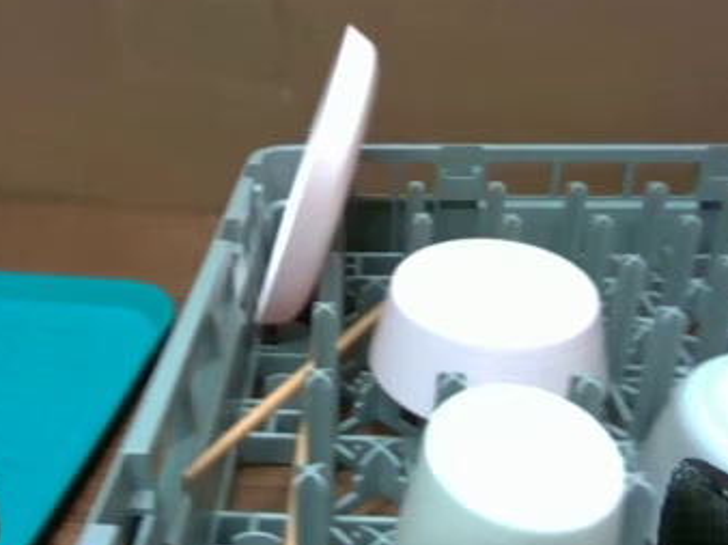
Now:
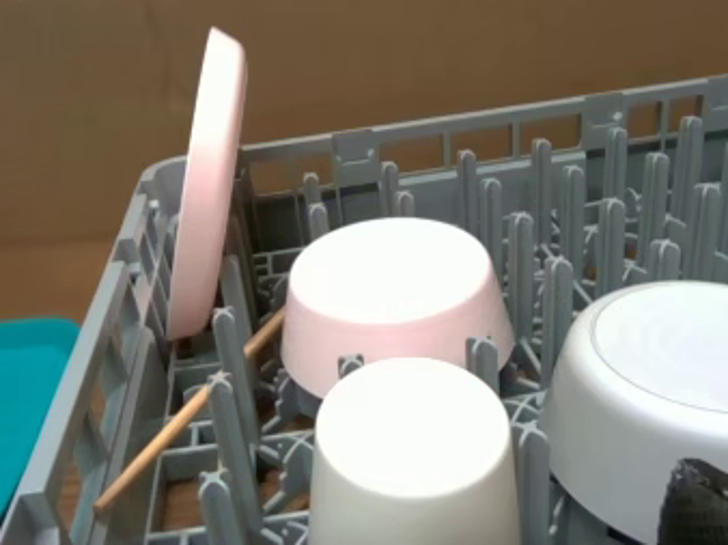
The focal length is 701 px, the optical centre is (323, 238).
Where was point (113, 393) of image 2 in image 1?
[204, 368]
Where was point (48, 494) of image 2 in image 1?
[151, 457]
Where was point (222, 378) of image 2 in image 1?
[322, 373]
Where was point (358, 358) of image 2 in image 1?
[460, 377]
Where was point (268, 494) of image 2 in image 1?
[338, 493]
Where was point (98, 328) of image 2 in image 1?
[202, 303]
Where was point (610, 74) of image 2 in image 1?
out of view
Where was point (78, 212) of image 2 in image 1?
[175, 183]
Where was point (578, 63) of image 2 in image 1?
[703, 110]
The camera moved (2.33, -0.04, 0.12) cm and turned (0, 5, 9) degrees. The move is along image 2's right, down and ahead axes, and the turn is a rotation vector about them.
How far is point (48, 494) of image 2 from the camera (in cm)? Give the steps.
In image 1: (151, 457)
Lens distortion: small
Without the rotation = (151, 457) rotated by (0, -5, -9) degrees = (123, 492)
Disparity in x = 123 - 48 = 75 px
Pixels from centre = 123 - 323 = -200 px
Depth = (focal length * move right - pixels from centre * move ahead) / disparity = (701 * 2.33 - (-200) * 0.12) / 75 = (1633.33 - (-24)) / 75 = 1657.33 / 75 = 22.1 cm
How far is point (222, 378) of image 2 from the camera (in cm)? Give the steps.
In image 1: (322, 373)
Lens distortion: small
Without the rotation = (322, 373) rotated by (0, -5, -9) degrees = (282, 377)
Disparity in x = 282 - 222 = 60 px
Pixels from centre = 282 - 323 = -41 px
Depth = (focal length * move right - pixels from centre * move ahead) / disparity = (701 * 2.33 - (-41) * 0.12) / 60 = (1633.33 - (-4.92)) / 60 = 1638.25 / 60 = 27.3 cm
